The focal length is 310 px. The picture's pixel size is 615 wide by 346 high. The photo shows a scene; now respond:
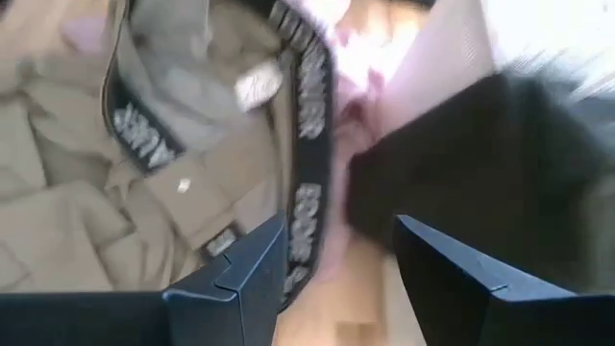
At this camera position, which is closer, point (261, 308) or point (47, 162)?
point (261, 308)

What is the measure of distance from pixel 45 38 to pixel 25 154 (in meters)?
0.151

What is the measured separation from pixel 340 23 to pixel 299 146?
0.292 m

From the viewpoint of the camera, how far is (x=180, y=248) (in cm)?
31.1

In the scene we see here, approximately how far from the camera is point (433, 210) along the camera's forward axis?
0.250 meters

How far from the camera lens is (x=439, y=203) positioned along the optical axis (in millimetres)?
244

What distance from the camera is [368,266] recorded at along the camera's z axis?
0.357 meters

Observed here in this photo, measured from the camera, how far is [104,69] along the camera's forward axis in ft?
1.208

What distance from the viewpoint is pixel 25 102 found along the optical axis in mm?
330

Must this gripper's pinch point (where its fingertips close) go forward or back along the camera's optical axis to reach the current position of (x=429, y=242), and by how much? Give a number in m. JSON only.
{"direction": "back", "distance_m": 0.028}

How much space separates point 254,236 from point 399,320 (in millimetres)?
314

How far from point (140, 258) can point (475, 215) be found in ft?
0.973

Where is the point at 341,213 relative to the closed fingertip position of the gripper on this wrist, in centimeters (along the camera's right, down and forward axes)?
(2.6, 2.9, 26.5)

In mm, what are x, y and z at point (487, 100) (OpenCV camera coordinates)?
(119, -50, 209)

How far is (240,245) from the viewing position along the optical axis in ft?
0.259

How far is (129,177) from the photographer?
0.328 metres

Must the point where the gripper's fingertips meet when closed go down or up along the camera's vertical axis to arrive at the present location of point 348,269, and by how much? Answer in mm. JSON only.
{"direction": "down", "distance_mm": 88}

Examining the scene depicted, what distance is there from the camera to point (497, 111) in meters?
0.201

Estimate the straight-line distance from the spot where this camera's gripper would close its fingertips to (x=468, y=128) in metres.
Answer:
0.162

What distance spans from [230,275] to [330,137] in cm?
25.9

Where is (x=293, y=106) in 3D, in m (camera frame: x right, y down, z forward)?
(-0.017, -0.068, 0.311)

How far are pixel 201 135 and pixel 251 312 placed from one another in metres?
0.258

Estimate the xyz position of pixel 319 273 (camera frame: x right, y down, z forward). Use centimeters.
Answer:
(1.0, 10.8, 34.0)

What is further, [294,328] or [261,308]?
[294,328]
